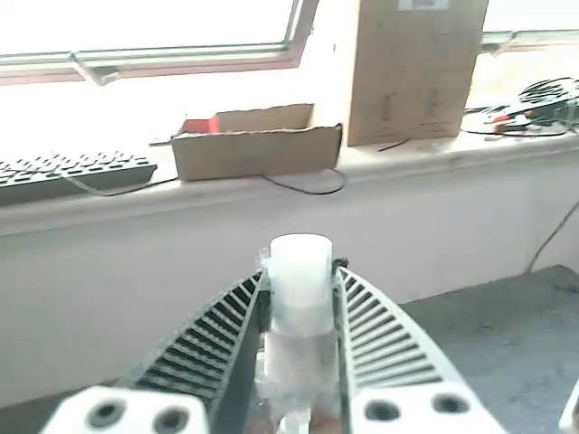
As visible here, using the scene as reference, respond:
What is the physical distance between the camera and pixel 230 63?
834mm

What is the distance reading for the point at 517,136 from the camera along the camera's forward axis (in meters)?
0.60

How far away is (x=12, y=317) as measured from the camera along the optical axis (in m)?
0.47

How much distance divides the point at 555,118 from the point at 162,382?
0.72 metres

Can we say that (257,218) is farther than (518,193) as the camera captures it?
No

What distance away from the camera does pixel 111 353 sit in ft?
1.75

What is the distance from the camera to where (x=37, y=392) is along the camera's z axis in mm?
520

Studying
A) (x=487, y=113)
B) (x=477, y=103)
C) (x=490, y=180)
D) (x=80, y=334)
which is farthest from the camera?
(x=477, y=103)

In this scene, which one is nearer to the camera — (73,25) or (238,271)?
(238,271)

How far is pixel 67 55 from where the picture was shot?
733mm

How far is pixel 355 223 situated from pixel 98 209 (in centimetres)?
32.9

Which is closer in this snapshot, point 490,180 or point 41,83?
point 490,180

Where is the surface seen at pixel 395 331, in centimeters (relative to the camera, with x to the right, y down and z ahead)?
(2.5, 2.7, 9.5)

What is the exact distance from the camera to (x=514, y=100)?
2.196 feet

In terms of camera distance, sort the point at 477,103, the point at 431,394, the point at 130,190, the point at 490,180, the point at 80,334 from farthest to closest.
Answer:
the point at 477,103 > the point at 490,180 > the point at 80,334 > the point at 130,190 > the point at 431,394

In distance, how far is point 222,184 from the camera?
1.497 feet

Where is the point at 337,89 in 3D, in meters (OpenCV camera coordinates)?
(0.067, -0.175, 0.561)

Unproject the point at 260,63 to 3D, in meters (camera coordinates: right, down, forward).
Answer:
(-0.061, -0.321, 0.854)

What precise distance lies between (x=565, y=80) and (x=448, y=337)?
47.2 cm

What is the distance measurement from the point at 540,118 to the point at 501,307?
0.989 feet

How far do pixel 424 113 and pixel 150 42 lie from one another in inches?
20.50

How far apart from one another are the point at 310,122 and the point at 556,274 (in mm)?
548

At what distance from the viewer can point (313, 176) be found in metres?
0.48
